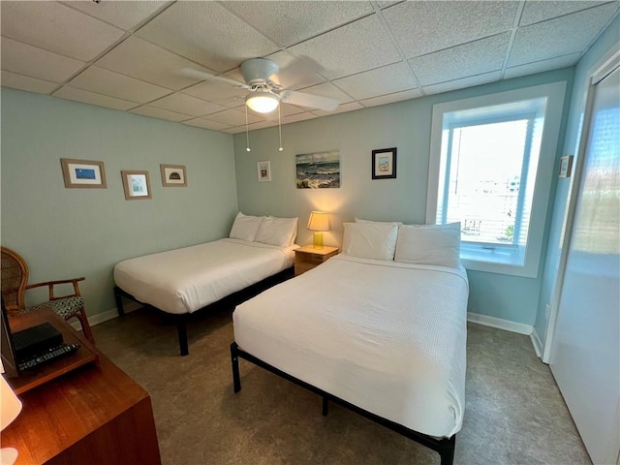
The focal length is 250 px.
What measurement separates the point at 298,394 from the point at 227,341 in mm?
1030

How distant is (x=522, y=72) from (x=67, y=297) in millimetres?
4530

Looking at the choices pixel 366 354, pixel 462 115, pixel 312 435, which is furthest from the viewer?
pixel 462 115

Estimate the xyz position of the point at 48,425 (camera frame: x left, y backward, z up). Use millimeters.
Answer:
(922, -896, -683)

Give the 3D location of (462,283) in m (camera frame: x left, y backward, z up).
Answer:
(-1.28, -2.12, -0.43)

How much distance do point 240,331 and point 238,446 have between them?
2.07 feet

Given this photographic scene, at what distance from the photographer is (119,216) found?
3.07 metres

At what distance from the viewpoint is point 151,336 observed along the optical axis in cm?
266

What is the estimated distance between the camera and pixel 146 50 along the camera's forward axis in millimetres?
1723

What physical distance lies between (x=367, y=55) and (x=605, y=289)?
2.04 meters

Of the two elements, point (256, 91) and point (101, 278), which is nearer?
point (256, 91)

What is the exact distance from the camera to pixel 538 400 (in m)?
1.75

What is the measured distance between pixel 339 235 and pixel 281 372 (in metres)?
2.21

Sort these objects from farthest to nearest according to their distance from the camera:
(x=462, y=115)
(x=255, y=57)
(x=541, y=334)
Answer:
(x=462, y=115)
(x=541, y=334)
(x=255, y=57)

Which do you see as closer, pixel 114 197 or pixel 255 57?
pixel 255 57

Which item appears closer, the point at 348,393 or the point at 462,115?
the point at 348,393

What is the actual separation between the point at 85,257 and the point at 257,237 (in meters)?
2.01

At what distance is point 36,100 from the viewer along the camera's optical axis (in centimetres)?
241

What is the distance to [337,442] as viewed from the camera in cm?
149

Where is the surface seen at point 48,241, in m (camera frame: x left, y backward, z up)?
(2.65, -2.57, -0.09)

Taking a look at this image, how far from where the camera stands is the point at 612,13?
1422mm

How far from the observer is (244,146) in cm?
425

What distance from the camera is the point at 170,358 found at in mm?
2295
